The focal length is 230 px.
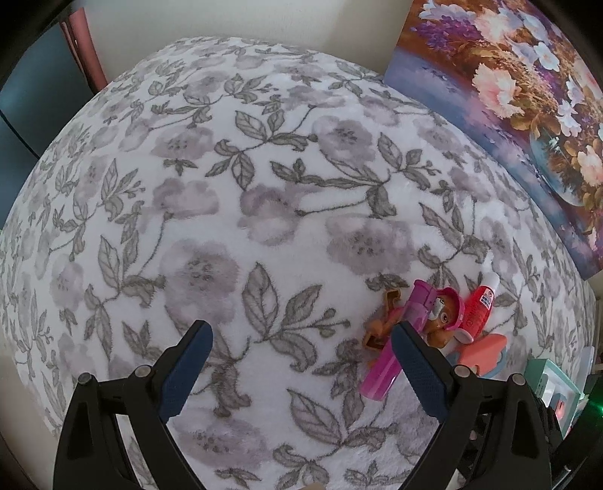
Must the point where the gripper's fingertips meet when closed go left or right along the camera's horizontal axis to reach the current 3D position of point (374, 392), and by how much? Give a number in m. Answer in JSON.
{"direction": "right", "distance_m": 0.045}

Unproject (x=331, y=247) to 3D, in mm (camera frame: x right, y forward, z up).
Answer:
(23, 171, 8)

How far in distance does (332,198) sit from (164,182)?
0.154 m

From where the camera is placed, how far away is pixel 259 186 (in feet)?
0.602

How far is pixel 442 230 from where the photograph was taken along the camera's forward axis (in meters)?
0.184

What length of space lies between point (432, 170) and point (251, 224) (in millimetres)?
194

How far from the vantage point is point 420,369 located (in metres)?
0.078

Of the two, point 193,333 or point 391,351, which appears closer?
point 193,333

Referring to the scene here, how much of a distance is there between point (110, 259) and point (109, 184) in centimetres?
9.1

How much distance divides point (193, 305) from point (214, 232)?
0.187 ft

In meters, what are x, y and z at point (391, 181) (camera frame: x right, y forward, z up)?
(0.085, 0.195, 0.072)

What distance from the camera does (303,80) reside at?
23.7cm

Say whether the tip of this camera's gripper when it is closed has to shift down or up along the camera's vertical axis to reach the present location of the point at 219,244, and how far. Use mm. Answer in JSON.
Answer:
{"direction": "up", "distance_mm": 46}

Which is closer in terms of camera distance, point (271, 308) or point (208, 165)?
point (271, 308)

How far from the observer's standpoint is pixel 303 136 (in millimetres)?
205

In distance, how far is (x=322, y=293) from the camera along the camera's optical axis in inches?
6.40

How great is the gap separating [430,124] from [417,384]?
0.302m

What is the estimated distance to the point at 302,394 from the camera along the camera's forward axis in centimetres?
14.1

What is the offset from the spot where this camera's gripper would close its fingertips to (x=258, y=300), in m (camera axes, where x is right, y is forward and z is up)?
(-0.029, 0.027, 0.006)

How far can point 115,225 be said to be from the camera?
0.164 meters

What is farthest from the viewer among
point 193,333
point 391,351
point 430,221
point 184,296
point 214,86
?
point 214,86

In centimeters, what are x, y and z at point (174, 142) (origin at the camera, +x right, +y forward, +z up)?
(-13.2, 19.5, 12.3)

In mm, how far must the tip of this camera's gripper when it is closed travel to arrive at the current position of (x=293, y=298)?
31

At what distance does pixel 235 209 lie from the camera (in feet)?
0.577

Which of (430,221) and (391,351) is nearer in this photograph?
(391,351)

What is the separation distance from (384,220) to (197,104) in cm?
25.1

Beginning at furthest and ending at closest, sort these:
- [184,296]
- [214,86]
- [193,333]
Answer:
[214,86], [184,296], [193,333]
